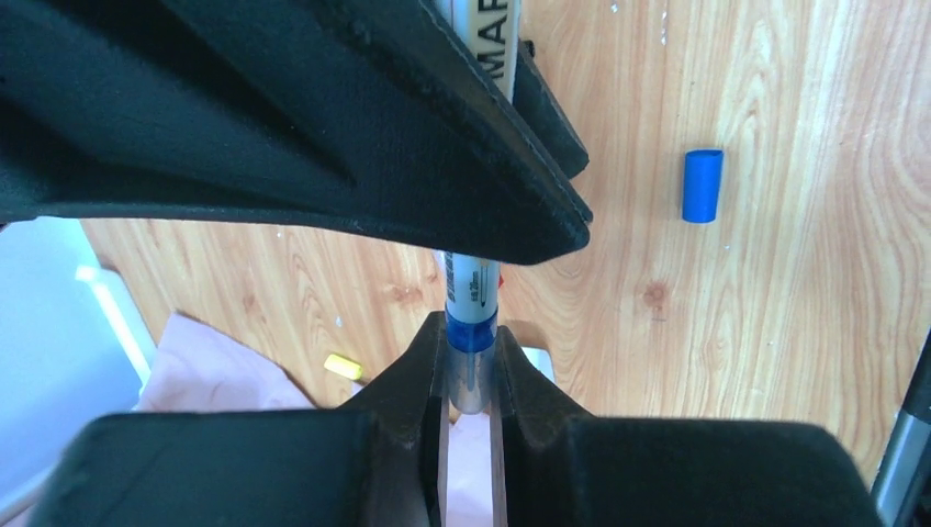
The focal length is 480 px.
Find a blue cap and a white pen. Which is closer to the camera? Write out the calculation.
Blue cap: pixel (703, 184), depth ≈ 21.0 cm
White pen: pixel (471, 288), depth ≈ 9.3 cm
Compare the depths: 9.3 < 21.0
Closer: white pen
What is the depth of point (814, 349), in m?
0.232
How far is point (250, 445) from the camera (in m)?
0.033
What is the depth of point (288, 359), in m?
0.444
